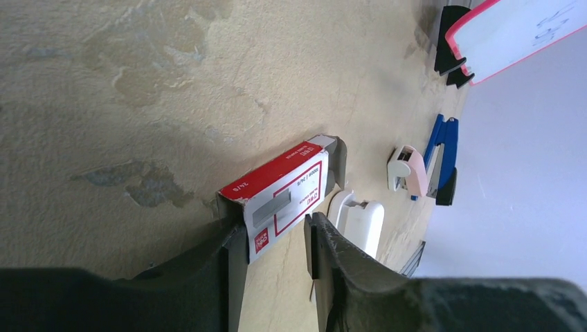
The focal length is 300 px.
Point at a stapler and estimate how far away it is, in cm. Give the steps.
Pixel: (443, 141)
Endpoints: (438, 204), (441, 114)
Apparent size = √((441 − 438)² + (204 − 114)²) = 90 px
True size ≈ 15.2 cm
Distance from the camera = focal length × true size / apparent size = 300 × 15.2 / 90 = 50.7 cm
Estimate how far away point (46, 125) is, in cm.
7.5
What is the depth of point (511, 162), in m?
0.703
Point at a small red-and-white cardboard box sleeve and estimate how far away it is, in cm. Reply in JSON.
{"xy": [270, 198], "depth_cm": 14.0}
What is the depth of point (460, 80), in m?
0.462
